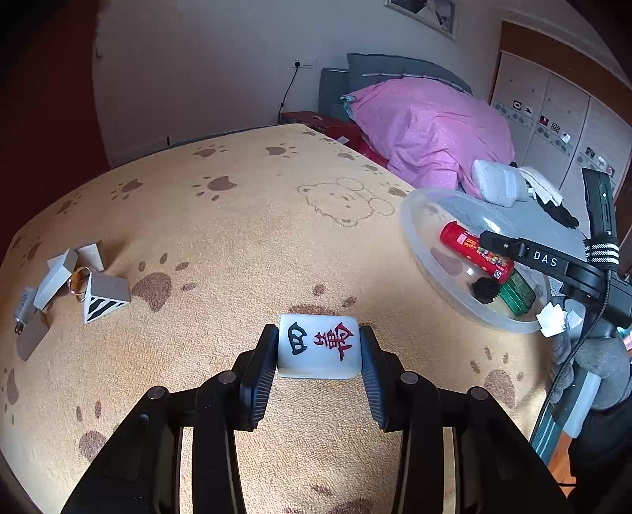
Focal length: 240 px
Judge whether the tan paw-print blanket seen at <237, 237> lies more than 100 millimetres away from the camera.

Yes.

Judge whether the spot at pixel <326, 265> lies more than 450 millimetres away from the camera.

No.

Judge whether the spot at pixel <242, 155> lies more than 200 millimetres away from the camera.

Yes.

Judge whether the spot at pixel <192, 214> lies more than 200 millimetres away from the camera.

Yes.

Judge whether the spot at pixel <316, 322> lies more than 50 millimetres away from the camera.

Yes.

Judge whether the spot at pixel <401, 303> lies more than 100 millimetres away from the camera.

Yes.

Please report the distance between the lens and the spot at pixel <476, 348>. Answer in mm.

176 millimetres.

